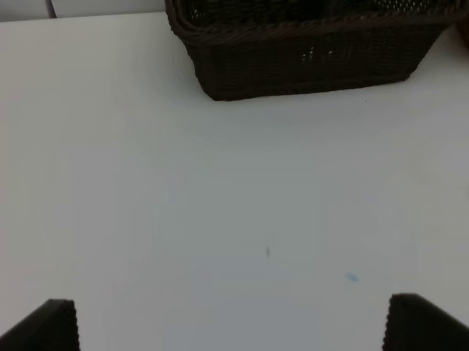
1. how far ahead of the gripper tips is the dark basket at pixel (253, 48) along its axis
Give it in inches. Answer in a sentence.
The fingertips would draw level with the dark basket at pixel (253, 48) after a forward move of 15.1 in.
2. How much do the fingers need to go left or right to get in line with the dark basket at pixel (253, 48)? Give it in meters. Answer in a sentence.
Seen from the wrist camera, the dark basket at pixel (253, 48) is offset from the fingertips by 0.033 m to the right.
